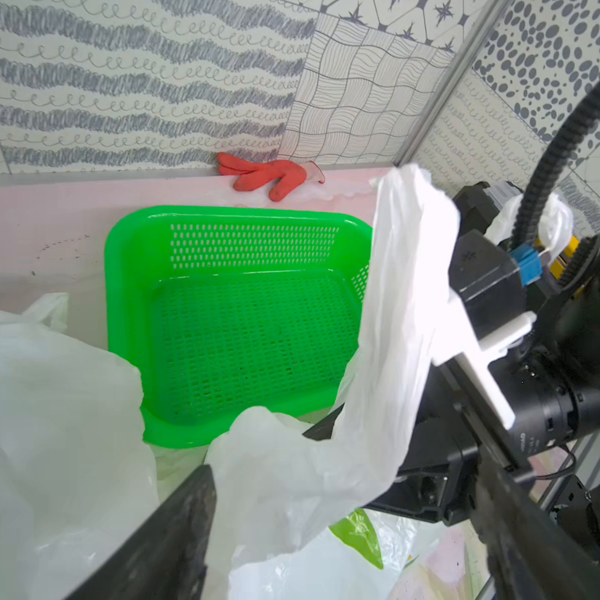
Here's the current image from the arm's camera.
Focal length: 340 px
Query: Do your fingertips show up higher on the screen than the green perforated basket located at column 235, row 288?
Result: No
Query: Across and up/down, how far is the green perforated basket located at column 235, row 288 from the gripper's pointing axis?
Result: Left 16.3 centimeters and down 13.1 centimeters
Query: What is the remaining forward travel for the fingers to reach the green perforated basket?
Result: 38.0 centimeters
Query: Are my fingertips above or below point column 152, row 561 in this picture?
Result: Above
